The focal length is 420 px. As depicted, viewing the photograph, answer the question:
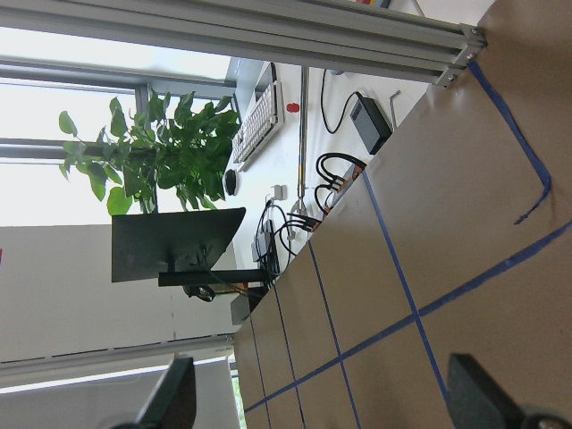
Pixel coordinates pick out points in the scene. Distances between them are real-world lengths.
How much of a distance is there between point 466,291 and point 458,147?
6.63 inches

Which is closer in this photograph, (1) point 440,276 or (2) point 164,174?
(1) point 440,276

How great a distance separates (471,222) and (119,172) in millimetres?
2871

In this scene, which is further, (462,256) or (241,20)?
(462,256)

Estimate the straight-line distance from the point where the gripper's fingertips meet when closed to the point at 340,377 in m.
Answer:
0.642

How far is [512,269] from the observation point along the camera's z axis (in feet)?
1.395

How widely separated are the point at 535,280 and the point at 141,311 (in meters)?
2.376

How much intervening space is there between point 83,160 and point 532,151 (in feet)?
9.682

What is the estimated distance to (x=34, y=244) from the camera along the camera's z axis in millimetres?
2436

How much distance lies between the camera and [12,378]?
114.3 centimetres

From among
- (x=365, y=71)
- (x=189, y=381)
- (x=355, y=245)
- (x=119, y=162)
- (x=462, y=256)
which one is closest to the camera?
(x=189, y=381)

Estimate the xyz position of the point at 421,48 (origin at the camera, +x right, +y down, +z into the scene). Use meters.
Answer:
(0.139, -0.173, 0.432)

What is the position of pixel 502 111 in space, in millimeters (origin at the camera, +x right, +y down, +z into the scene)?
(223, -107, 432)

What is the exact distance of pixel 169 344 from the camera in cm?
130.6

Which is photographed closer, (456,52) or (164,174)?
(456,52)

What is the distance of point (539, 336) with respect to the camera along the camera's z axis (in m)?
0.400

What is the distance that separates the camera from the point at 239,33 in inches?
14.46

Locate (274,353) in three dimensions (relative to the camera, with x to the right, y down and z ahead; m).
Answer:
(-0.033, 0.353, 1.055)

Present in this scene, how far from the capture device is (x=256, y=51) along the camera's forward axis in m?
0.388

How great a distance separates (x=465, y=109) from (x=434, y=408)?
375 millimetres

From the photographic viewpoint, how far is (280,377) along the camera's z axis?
3.367 feet

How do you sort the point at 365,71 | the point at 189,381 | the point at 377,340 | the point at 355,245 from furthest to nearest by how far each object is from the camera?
the point at 355,245
the point at 377,340
the point at 365,71
the point at 189,381

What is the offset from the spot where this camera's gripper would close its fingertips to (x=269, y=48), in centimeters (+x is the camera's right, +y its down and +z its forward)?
(-2.9, -21.4, 23.2)

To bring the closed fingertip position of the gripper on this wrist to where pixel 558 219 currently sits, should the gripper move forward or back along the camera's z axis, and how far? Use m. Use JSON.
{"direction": "forward", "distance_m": 0.221}

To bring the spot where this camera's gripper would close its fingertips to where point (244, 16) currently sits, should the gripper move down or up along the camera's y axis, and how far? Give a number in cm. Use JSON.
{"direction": "up", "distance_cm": 22.8}

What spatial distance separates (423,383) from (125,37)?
0.529m

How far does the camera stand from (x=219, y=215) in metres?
1.036
